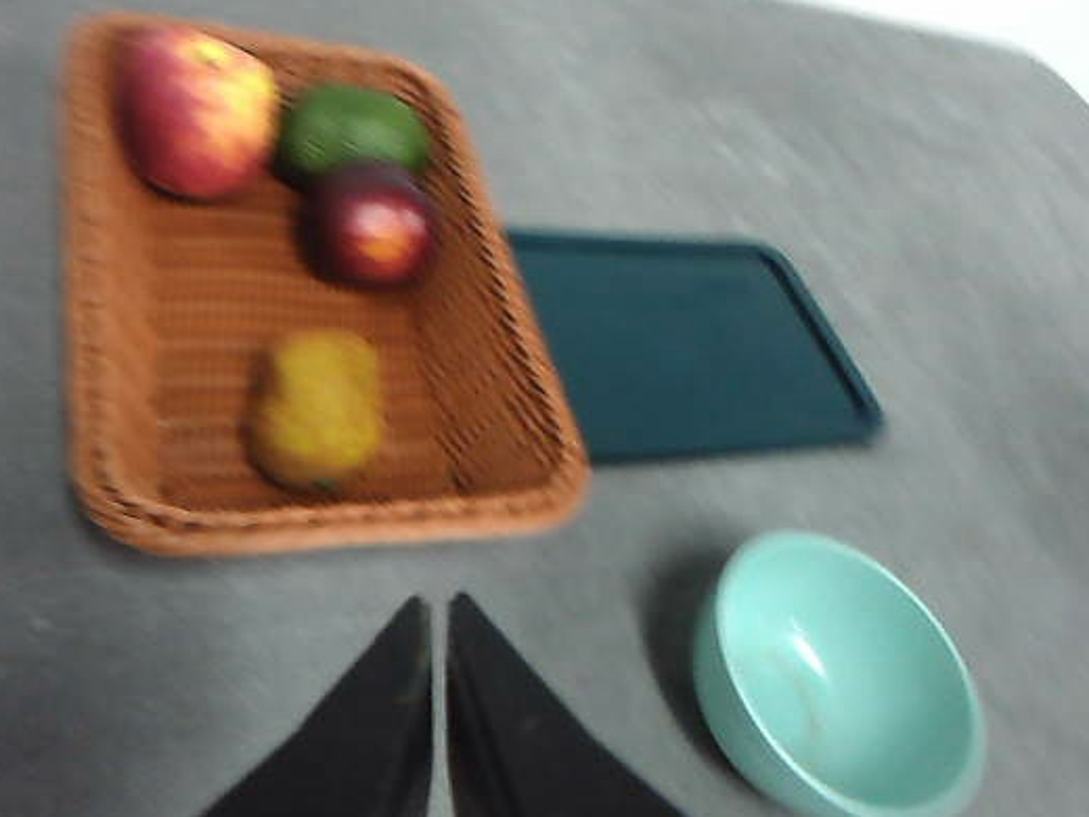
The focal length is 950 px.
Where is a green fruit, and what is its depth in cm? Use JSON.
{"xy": [352, 130], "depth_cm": 47.3}
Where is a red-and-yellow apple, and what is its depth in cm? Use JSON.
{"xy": [197, 112], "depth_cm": 43.1}
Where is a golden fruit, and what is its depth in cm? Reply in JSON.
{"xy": [317, 409], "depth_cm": 37.0}
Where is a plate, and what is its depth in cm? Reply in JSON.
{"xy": [687, 340], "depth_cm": 56.0}
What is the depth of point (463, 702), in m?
0.097
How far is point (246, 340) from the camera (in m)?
0.436
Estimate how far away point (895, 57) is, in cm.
94.2
